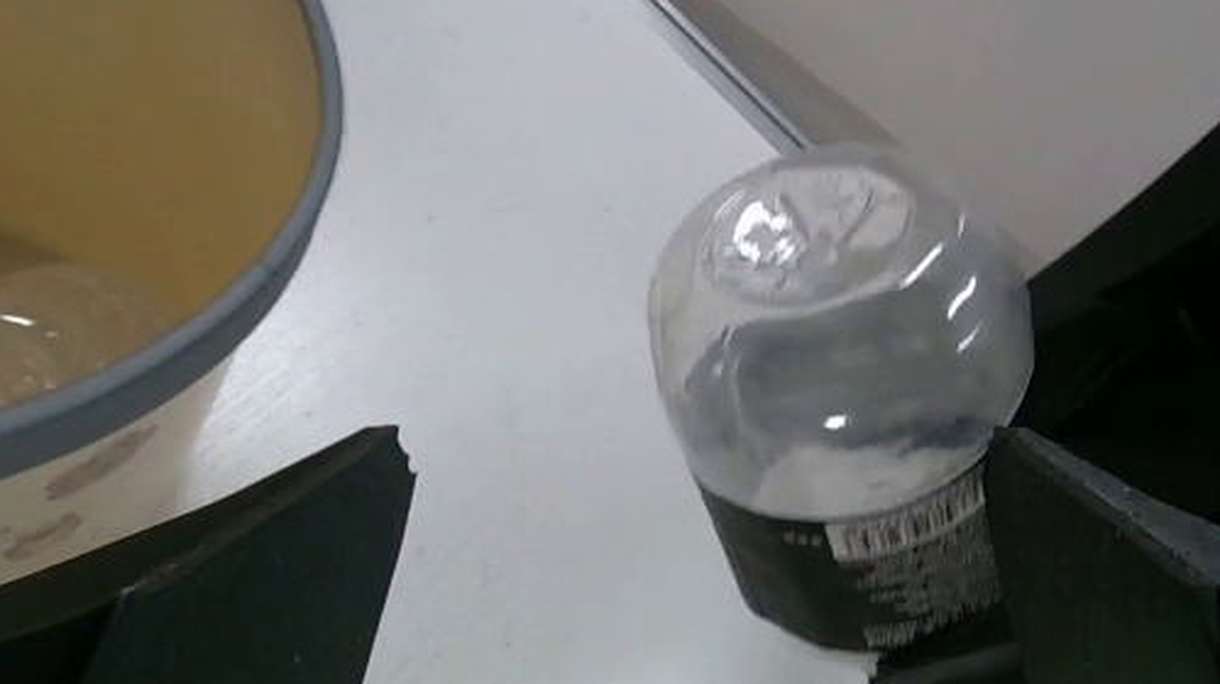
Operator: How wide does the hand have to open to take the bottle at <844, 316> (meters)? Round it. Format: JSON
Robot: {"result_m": 0.06}
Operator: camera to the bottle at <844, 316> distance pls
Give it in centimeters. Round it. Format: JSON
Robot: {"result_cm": 14}
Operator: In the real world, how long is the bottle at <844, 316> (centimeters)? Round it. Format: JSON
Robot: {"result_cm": 9}
